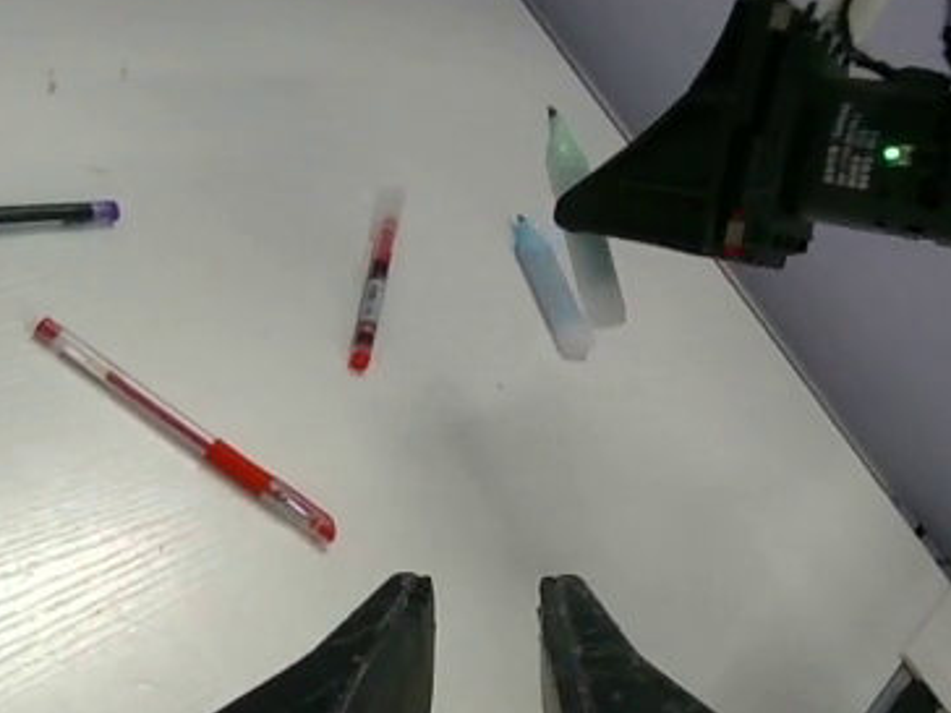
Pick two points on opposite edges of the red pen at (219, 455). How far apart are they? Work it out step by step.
Real span ≈ 14.9 cm
Endpoints: (37, 325), (334, 537)
Span in the image = √((334 − 37)² + (537 − 325)²) = 365 px
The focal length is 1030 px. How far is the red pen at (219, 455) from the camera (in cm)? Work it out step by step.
Depth = focal length × real span / span in the image = 1030 × 14.9 / 365 = 42.0 cm
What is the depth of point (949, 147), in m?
0.357
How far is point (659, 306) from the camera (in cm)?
71.9
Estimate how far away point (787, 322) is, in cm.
85.1
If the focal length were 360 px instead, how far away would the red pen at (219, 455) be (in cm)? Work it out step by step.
Depth = focal length × real span / span in the image = 360 × 14.9 / 365 = 14.7 cm
